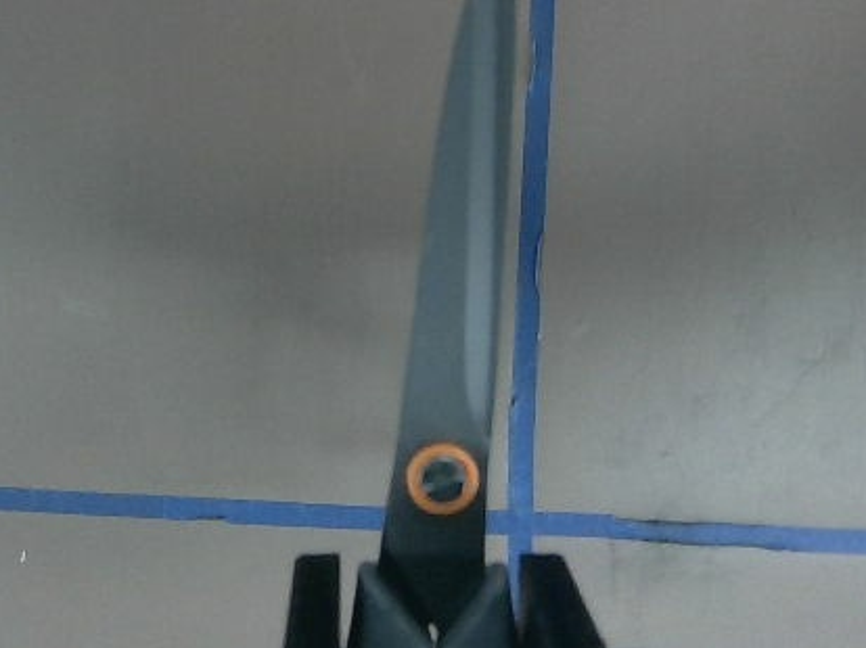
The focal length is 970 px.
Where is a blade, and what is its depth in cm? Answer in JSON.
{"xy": [434, 548], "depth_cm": 15.1}
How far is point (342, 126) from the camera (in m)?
0.395
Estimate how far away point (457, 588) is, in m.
0.150
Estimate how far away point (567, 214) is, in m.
0.394
